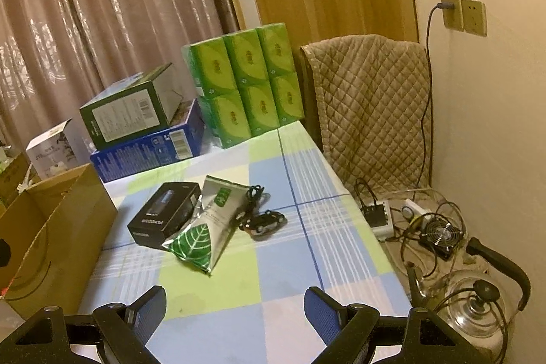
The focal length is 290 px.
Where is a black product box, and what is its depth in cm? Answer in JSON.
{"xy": [163, 212], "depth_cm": 46.1}
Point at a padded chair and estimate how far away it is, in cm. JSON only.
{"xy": [368, 109], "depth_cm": 73.5}
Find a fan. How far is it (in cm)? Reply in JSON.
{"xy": [441, 236], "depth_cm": 65.5}
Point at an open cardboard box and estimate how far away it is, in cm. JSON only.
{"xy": [42, 233], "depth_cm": 34.7}
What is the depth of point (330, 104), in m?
0.729
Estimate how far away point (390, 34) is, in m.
0.644
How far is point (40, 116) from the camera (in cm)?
149.4
